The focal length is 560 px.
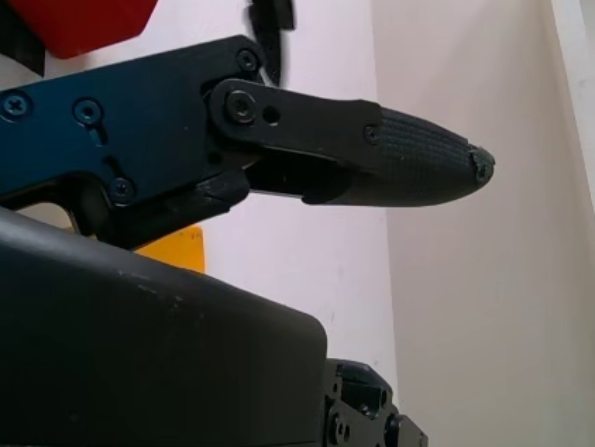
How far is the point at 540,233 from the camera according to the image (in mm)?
626

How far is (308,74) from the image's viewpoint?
0.53m

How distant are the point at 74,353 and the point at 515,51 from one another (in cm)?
71.7

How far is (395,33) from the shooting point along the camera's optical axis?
2.433 feet

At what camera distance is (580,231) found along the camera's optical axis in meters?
0.61

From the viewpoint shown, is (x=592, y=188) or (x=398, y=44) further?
(x=398, y=44)

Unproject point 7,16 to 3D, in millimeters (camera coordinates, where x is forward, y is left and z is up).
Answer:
(218, 119, 85)

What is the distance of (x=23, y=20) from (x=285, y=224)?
265mm

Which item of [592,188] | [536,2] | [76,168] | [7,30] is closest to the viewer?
[76,168]

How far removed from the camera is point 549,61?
65.7 centimetres

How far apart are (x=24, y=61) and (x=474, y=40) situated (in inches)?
23.84

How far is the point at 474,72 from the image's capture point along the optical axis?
2.269 ft

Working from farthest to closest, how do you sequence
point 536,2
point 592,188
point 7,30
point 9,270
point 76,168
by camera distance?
point 536,2, point 592,188, point 7,30, point 76,168, point 9,270

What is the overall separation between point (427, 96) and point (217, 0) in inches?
15.77

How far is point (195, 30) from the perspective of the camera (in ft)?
1.14

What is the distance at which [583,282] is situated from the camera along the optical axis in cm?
60.0

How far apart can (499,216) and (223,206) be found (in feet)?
1.99

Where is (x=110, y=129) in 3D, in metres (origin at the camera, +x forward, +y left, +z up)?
(0.081, 0.028, 0.014)

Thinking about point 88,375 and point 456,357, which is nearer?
point 88,375

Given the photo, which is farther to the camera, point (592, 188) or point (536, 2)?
point (536, 2)

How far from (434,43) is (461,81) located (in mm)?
66

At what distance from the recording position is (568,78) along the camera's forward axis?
551mm

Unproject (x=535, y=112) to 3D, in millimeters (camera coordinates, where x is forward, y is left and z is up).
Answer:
(655, -281, 132)
